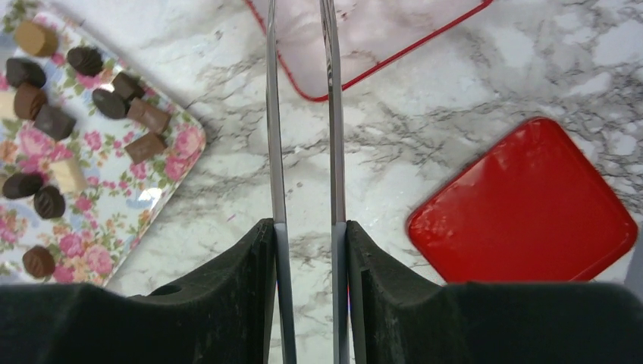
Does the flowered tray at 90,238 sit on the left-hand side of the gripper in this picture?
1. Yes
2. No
1.
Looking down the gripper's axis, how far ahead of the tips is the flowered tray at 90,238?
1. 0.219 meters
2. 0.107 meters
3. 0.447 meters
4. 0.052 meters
2.
